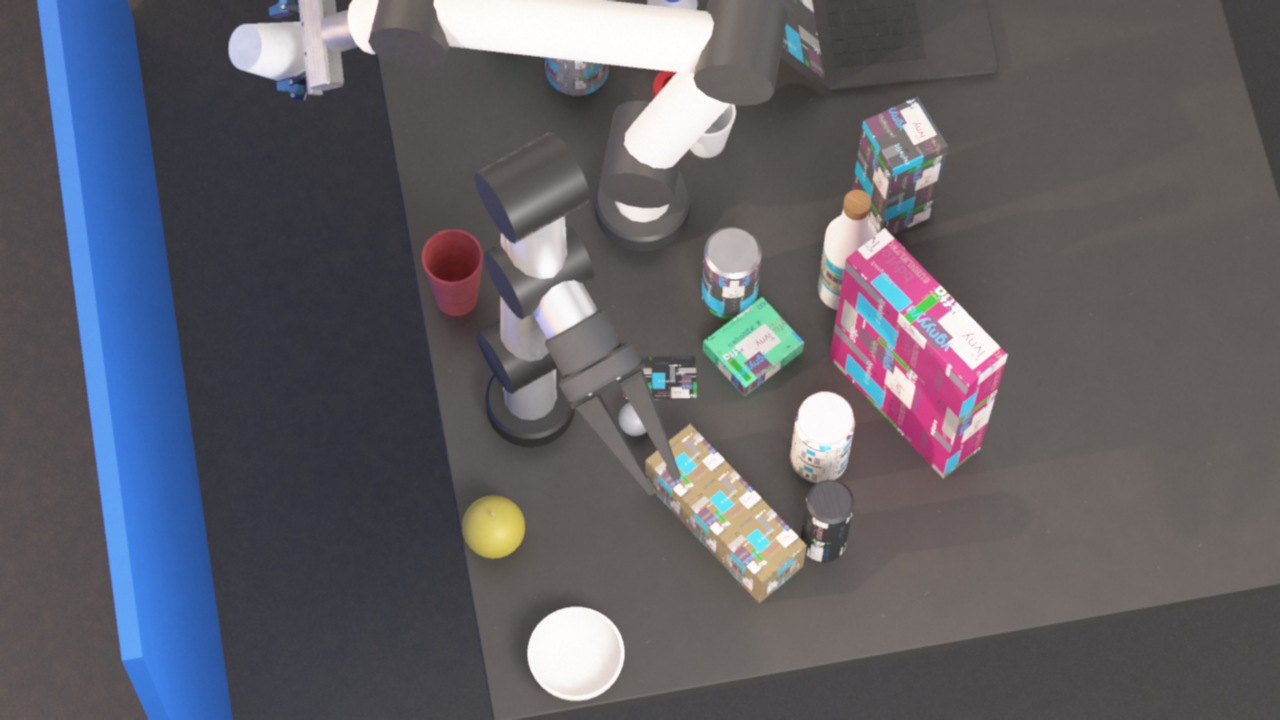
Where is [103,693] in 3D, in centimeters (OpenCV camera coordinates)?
(-73.3, 45.5, 430.5)

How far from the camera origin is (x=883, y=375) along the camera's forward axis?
3.60 meters

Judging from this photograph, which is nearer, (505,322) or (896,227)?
(505,322)

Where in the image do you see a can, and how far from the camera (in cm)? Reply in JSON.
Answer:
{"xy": [827, 520], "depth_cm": 349.2}

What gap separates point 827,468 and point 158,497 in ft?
2.53

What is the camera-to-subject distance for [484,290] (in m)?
3.75

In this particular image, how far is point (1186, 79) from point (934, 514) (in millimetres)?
660

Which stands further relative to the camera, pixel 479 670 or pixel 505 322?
pixel 479 670

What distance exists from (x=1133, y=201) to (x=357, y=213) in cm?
128.5

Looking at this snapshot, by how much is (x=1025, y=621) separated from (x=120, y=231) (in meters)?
1.16

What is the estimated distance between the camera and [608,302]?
3.74 m

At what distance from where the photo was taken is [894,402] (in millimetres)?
3627

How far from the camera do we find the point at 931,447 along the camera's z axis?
11.880 ft

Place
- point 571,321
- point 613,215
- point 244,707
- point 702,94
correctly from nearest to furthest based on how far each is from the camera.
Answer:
point 571,321 < point 702,94 < point 613,215 < point 244,707

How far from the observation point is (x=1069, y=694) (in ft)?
14.17

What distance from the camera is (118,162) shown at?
3903 millimetres

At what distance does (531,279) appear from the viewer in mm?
3209

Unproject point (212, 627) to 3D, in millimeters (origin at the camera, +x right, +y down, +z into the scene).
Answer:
(-570, 356, 4200)
